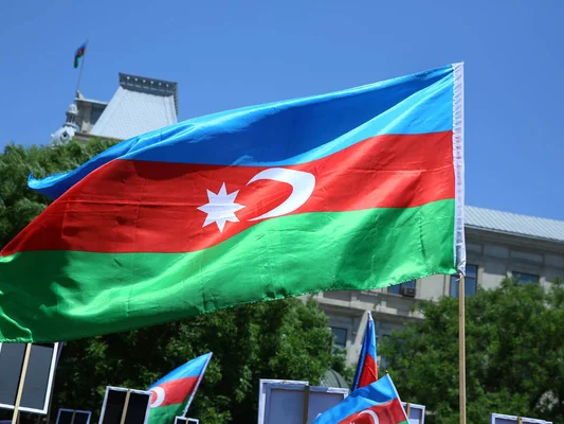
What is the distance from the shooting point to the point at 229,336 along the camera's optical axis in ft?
76.0

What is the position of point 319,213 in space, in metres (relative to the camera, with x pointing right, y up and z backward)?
(0.32, -0.01, -7.44)

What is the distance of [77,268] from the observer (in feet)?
22.6

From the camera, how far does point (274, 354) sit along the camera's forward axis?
24986 mm

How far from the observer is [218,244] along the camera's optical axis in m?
7.12

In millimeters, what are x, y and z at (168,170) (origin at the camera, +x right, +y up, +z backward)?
(-965, 356, -7335)

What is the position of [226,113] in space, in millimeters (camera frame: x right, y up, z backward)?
(-484, 861, -7566)

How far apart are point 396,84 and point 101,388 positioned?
1577cm

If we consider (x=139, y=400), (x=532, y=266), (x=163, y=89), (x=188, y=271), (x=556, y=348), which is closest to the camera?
(x=188, y=271)

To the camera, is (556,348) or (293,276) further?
(556,348)

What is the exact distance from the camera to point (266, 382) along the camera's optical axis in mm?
8798

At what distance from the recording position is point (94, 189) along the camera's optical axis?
7.10 metres

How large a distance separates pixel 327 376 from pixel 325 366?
1595mm

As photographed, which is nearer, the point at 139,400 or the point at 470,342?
the point at 139,400

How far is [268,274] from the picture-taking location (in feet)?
23.1

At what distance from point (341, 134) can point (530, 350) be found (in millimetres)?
21264

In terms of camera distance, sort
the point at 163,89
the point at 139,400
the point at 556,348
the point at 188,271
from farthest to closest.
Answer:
1. the point at 163,89
2. the point at 556,348
3. the point at 139,400
4. the point at 188,271

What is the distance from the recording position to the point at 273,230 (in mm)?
7266

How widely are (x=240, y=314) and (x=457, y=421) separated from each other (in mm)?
7749

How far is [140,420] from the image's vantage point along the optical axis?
11.5m

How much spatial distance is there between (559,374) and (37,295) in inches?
892

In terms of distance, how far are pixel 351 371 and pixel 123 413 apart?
26.4m

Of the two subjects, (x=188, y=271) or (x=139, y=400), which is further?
(x=139, y=400)
